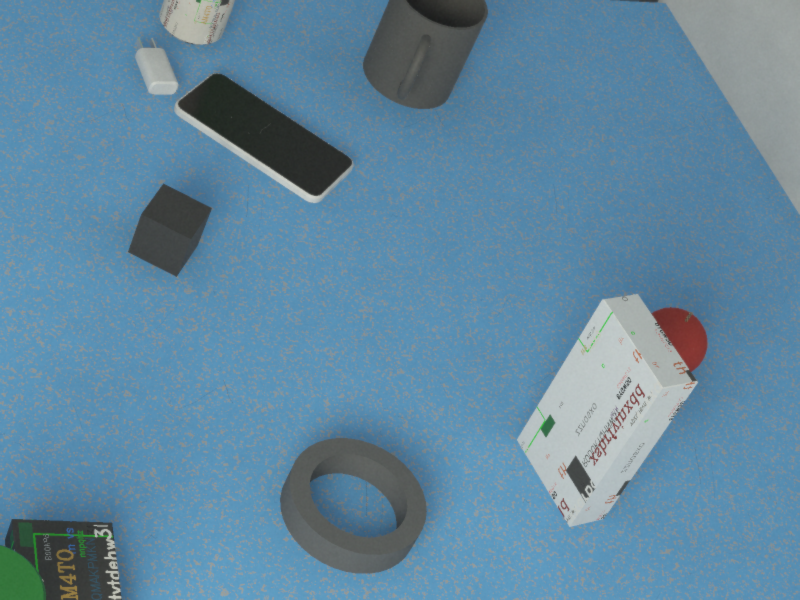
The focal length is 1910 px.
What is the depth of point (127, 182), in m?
1.58
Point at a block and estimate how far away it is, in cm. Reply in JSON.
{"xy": [169, 230], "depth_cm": 150.0}
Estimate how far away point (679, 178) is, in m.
1.85
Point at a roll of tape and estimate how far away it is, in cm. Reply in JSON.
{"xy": [335, 539], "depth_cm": 136.8}
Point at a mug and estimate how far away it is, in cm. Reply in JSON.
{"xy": [422, 49], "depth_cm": 170.9}
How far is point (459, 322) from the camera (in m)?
1.60
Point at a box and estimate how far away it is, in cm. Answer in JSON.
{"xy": [605, 409], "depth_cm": 143.2}
